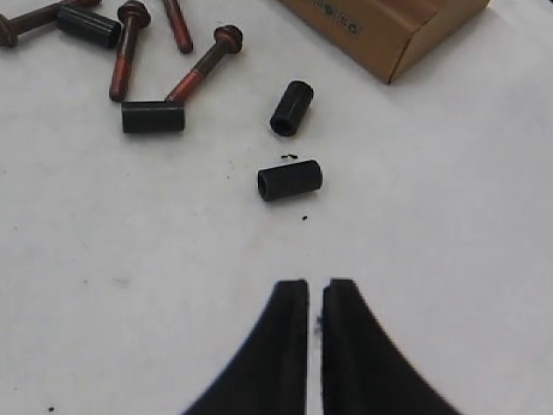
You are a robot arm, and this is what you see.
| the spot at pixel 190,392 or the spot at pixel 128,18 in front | spot at pixel 190,392 |
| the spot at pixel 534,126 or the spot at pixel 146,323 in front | spot at pixel 146,323 |
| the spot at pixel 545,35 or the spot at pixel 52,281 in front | spot at pixel 52,281 |
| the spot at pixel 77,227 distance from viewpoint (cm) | 30.5 |
